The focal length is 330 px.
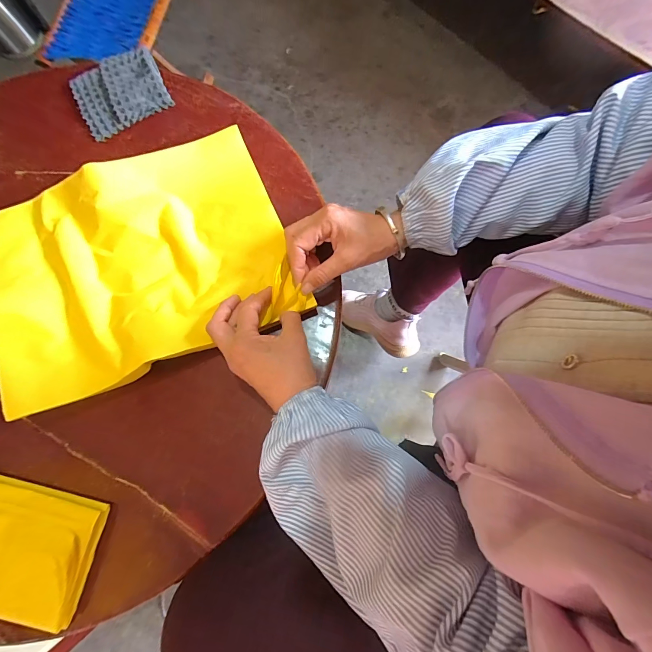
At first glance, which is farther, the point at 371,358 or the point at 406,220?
the point at 371,358

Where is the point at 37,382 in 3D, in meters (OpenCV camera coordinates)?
(-0.305, 0.060, 0.347)

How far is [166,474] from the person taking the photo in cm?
36.5

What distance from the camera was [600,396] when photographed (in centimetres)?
17.1

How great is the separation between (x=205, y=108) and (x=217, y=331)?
1.229 feet

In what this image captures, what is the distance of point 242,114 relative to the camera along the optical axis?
493 mm

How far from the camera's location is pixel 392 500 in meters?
0.253

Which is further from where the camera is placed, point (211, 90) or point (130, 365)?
point (211, 90)

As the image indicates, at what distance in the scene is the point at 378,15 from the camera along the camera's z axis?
1272mm

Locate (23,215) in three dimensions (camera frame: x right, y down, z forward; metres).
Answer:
(-0.374, -0.136, 0.408)

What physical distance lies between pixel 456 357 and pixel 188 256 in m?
0.730

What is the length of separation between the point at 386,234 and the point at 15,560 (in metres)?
0.493

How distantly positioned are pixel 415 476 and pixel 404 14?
65.56 inches

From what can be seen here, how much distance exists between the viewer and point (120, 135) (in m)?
0.483

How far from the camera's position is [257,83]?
118.4 centimetres

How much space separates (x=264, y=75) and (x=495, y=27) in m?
0.866

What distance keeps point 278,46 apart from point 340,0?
36.0 centimetres

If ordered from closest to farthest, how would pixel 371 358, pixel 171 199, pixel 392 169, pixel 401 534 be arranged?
1. pixel 401 534
2. pixel 171 199
3. pixel 371 358
4. pixel 392 169

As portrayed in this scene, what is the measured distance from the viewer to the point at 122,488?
36.3 cm

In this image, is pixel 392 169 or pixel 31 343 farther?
pixel 392 169

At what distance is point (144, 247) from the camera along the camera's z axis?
1.331 ft

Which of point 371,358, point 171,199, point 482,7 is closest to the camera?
point 171,199

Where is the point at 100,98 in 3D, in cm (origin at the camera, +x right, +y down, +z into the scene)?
(-33.5, -33.8, 48.9)
